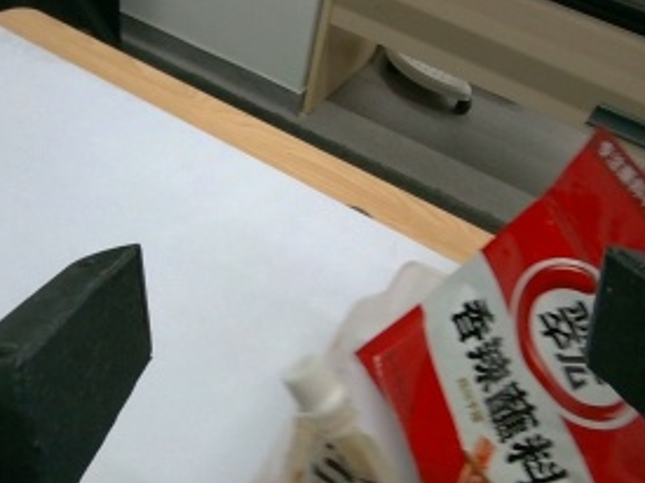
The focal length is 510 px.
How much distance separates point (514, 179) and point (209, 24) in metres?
1.14

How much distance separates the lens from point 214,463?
311mm

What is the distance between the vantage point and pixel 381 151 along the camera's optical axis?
1.66 metres

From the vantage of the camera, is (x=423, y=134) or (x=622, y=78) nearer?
(x=622, y=78)

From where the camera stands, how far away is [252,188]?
0.49m

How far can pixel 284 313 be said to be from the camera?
1.306 ft

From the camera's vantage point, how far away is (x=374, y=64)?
2.07m

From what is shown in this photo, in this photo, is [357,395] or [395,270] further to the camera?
[395,270]

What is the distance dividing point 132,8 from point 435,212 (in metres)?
1.66

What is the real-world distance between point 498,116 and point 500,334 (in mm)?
1870

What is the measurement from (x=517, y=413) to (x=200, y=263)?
0.26m

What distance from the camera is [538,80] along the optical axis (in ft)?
4.37

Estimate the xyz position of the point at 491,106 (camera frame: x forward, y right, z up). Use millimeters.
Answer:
(2012, 671, 536)

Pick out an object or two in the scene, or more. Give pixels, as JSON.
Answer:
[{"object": "spouted pouch", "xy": [331, 451]}]

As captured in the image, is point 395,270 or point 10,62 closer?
point 395,270

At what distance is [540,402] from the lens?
0.837ft

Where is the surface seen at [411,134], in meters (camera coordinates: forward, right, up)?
(1.758, 0.309, 0.370)

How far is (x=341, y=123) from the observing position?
1.73 meters
